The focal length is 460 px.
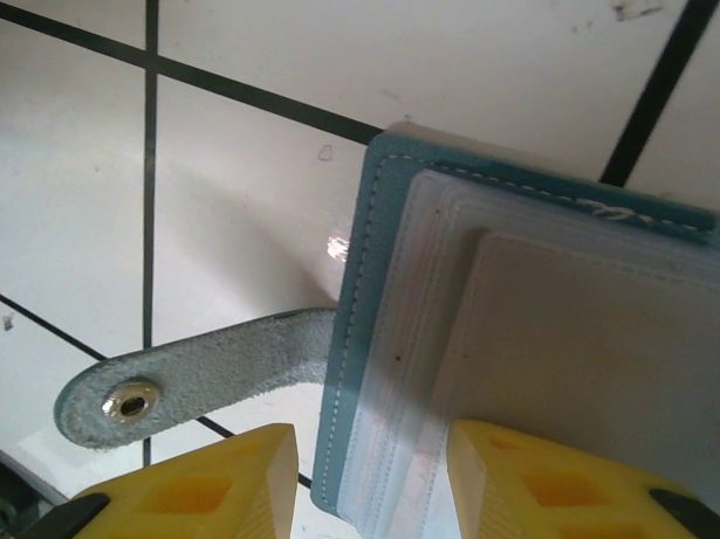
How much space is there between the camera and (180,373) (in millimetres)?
93

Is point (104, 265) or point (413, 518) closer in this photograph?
point (413, 518)

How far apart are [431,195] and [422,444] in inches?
2.05

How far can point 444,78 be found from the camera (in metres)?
0.08

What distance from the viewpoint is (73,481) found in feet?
0.67

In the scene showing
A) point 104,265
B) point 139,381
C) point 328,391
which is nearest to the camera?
point 139,381

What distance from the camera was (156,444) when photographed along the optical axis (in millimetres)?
162

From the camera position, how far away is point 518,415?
0.08 meters

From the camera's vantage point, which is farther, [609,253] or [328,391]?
[328,391]

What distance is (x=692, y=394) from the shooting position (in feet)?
0.23

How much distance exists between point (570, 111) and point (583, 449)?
0.188ft

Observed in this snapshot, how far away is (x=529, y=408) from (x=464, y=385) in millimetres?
12

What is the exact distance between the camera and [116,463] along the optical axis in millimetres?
180

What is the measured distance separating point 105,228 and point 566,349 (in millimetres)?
124

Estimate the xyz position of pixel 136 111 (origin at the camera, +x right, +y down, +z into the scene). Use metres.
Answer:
(-0.055, -0.039, 0.113)

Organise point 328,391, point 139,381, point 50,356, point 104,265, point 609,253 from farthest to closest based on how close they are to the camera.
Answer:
point 50,356, point 104,265, point 328,391, point 139,381, point 609,253

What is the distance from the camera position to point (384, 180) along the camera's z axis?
0.285 ft

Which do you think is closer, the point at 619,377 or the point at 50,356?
the point at 619,377

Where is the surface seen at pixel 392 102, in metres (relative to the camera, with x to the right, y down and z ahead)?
(0.006, -0.031, 0.086)

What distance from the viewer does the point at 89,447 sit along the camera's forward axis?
0.09 m

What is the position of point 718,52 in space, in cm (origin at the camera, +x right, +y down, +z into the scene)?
(5.0, -3.0, 6.4)

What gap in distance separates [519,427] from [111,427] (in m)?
0.08

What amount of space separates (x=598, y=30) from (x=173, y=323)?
12.3 centimetres
